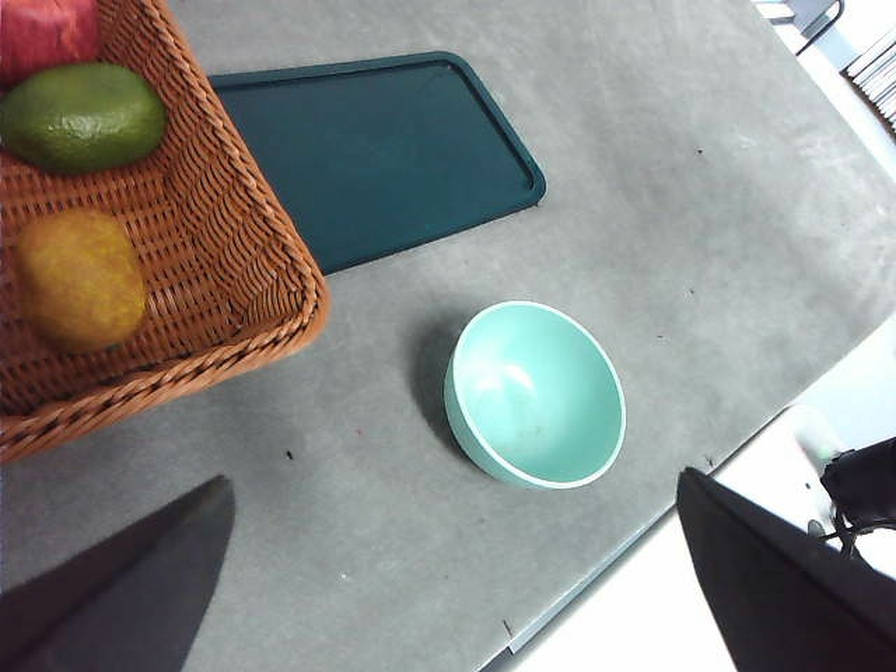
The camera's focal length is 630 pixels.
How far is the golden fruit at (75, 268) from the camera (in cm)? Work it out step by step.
Physical span ≈ 6.6 cm
Opposite edges: (59, 213), (100, 349)
Span in the image = sqrt((100 - 59)^2 + (349 - 213)^2) = 142 px
Distance from the camera = focal length * physical span / span in the image = 630 * 6.6 / 142 = 29.3 cm
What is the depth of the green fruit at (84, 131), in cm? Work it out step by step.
Physical span ≈ 5.8 cm
Opposite edges: (84, 63), (84, 174)
Span in the image = 174 - 63 = 111 px
Distance from the camera = focal length * physical span / span in the image = 630 * 5.8 / 111 = 32.9 cm
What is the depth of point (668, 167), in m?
0.649
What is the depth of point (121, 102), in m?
0.339
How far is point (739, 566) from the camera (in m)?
0.099
